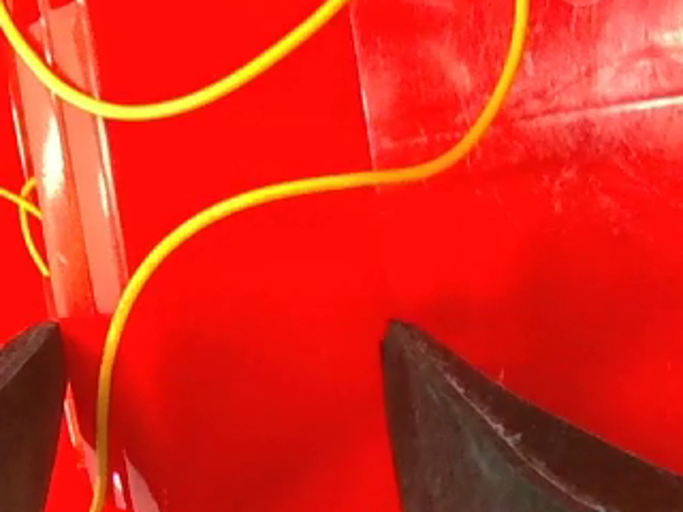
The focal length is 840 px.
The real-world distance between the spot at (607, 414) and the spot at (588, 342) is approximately 1.5 centimetres.
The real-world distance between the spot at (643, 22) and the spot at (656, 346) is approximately 5.9 centimetres.
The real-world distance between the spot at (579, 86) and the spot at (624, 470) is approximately 9.2 centimetres.
